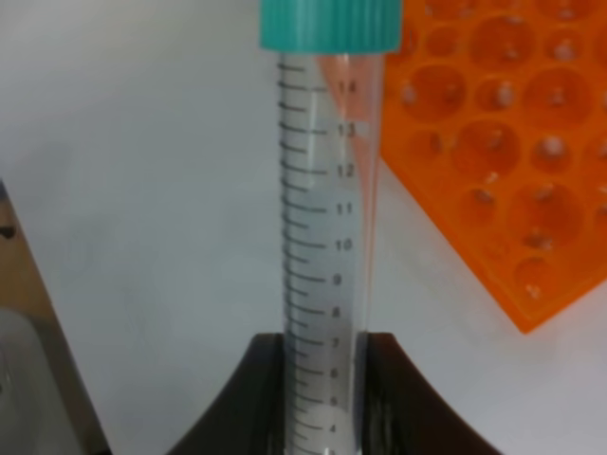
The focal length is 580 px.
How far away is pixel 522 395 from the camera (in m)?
0.104

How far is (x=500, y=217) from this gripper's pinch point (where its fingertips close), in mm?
154

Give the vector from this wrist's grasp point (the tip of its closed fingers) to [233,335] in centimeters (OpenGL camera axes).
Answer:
(-4.2, -2.9, -19.8)

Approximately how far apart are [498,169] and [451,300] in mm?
73

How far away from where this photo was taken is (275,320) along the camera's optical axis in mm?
314

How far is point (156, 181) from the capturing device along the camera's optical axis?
360 mm

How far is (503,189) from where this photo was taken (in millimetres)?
246

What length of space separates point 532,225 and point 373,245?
3.45 inches

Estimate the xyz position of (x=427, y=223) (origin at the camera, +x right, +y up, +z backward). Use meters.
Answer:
(0.064, 0.003, -0.305)

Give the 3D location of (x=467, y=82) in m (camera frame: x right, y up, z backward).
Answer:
(0.070, 0.063, -0.253)

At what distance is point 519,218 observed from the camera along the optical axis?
247 mm

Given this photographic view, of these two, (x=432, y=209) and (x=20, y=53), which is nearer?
(x=432, y=209)

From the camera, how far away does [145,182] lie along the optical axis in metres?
0.362

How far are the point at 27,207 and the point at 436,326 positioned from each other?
10.74 inches

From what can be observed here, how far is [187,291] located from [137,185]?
7.9cm

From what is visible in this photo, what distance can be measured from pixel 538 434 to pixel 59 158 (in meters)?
0.362

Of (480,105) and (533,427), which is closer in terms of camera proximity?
(533,427)

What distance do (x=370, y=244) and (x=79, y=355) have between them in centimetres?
18.4

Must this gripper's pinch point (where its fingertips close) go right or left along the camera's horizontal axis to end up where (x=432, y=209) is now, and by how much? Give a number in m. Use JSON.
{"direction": "right", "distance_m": 0.054}

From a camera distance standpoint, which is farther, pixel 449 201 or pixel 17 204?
pixel 17 204

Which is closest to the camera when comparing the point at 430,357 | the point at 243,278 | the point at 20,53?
the point at 430,357

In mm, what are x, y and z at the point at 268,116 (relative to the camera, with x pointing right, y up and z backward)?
(-22, 68, -349)

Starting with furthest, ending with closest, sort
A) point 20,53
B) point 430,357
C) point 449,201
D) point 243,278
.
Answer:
point 20,53 > point 243,278 > point 430,357 > point 449,201

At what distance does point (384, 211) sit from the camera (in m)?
0.314

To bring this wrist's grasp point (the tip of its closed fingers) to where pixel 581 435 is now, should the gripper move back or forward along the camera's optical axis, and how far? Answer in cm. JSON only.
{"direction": "back", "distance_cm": 3.5}

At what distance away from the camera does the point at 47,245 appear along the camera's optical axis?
371 millimetres

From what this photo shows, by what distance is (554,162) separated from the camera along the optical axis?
246mm
